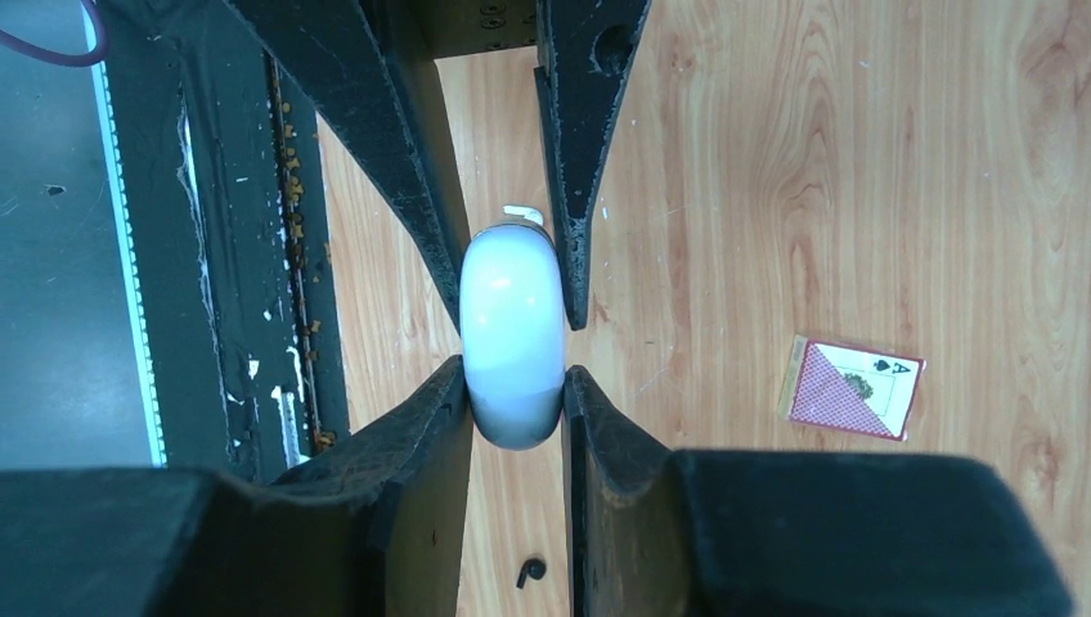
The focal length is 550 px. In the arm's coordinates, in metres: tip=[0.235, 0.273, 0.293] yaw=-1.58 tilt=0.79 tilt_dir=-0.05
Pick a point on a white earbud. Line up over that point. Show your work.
White earbud: pixel (512, 301)
Spot straight below the gripper: (517, 372)
Gap right in the image ≈ -0.001 m
Gap up in the image ≈ 0.022 m
Image right, in the arm's axes = (cos(yaw), sin(yaw)) = (cos(-1.58), sin(-1.58)) = (-0.009, -1.000)
Image up, in the arm's axes = (-sin(yaw), cos(yaw)) = (1.000, -0.009)
Move = gap right × image right + gap up × image up = -0.001 × (-0.009, -1.000) + 0.022 × (1.000, -0.009) = (0.022, 0.001) m
Target = tip + move = (0.235, 0.273) + (0.022, 0.001) = (0.257, 0.274) m
Length of the move = √(0.022² + 0.001²) = 0.022 m
Lined up already (within 0.02 m)? 0.022 ≥ 0.02, so no
